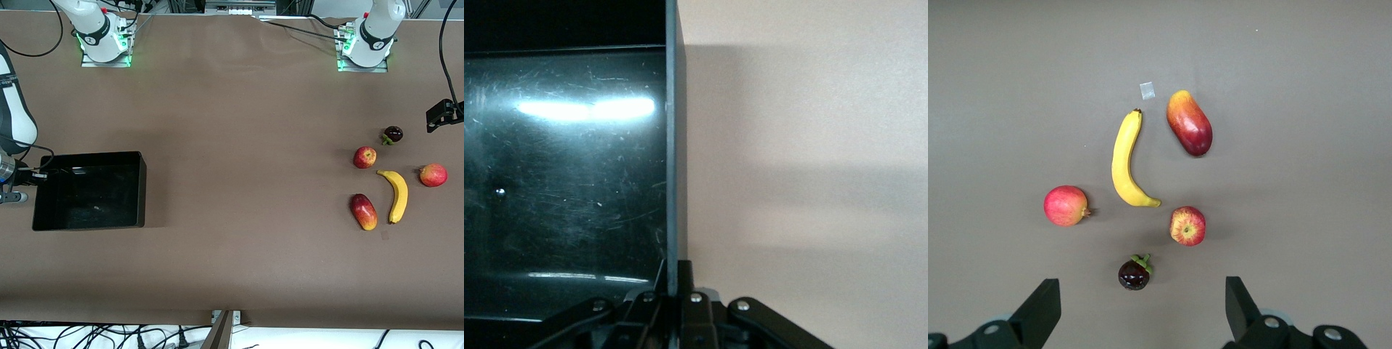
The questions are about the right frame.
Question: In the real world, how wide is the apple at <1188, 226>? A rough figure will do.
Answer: around 64 mm

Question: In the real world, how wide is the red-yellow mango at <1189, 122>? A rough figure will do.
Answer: around 61 mm

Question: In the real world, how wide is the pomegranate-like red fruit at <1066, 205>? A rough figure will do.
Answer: around 77 mm

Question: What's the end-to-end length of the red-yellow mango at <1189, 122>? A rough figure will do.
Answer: around 116 mm

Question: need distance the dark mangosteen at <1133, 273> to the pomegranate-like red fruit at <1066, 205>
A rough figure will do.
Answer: around 182 mm

